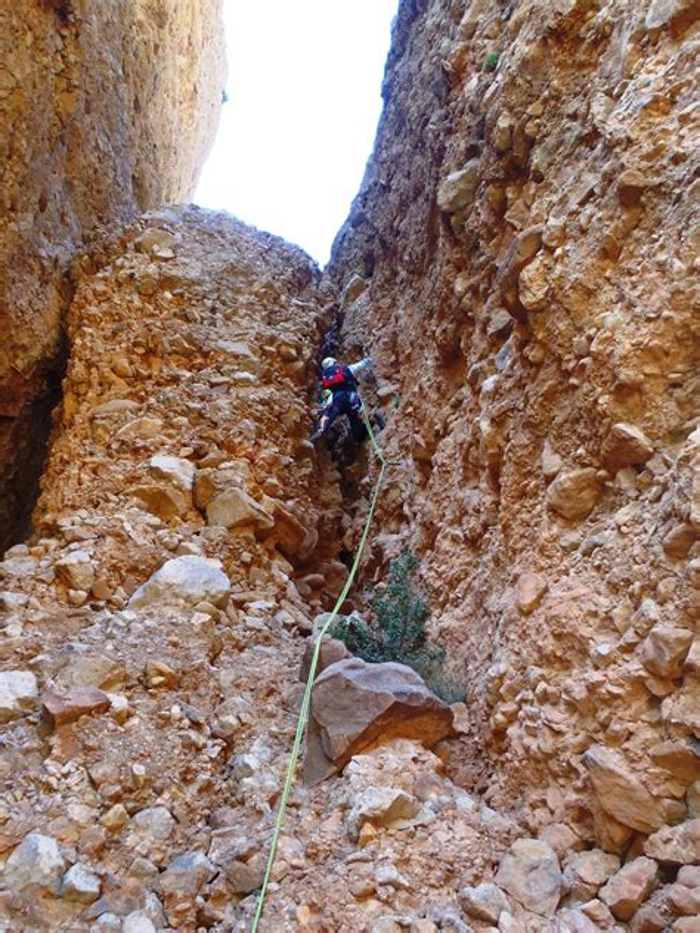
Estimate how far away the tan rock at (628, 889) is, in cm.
233.6
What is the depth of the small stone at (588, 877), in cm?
253.1
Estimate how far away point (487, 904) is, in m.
2.60
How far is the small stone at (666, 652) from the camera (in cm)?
248.6
